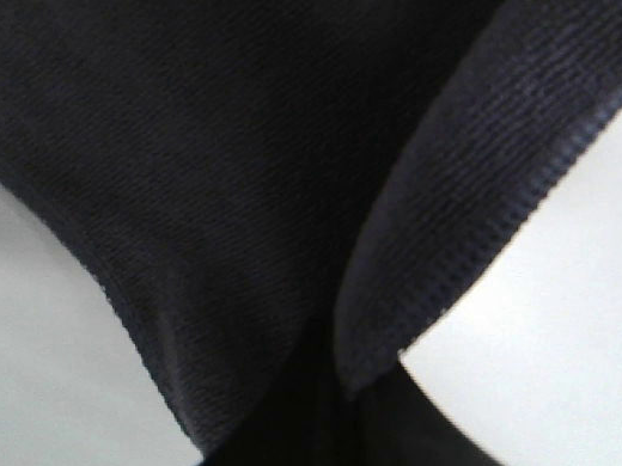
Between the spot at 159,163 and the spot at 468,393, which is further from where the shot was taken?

the spot at 468,393

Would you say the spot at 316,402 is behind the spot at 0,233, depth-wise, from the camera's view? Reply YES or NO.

NO

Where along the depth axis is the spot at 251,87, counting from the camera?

0.120 m

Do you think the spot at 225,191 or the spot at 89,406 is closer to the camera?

the spot at 225,191

